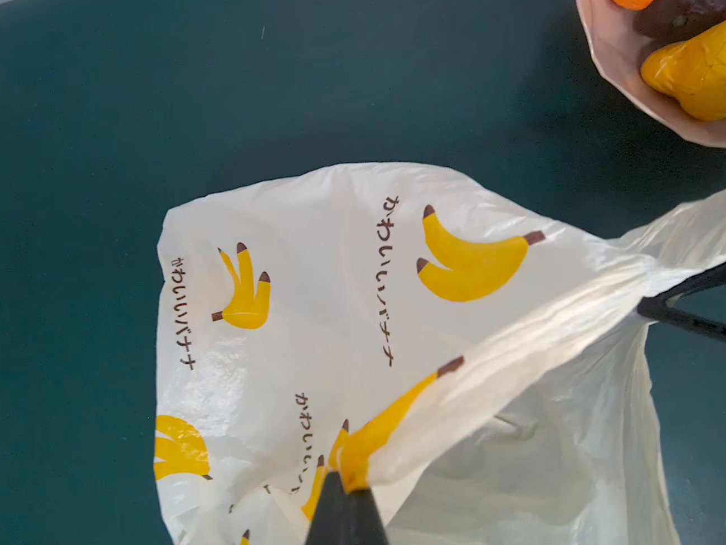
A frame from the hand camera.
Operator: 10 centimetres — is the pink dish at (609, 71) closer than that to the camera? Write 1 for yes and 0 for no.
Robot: 0
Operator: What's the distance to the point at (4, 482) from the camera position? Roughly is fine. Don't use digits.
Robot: Thirty-three centimetres
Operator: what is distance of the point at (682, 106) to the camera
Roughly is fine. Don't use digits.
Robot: Thirty-two centimetres
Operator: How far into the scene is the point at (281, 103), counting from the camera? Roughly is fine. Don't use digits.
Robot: Thirty-eight centimetres
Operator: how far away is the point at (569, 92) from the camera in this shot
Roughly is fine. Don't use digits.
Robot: Thirty-six centimetres
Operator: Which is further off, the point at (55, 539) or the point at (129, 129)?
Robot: The point at (129, 129)
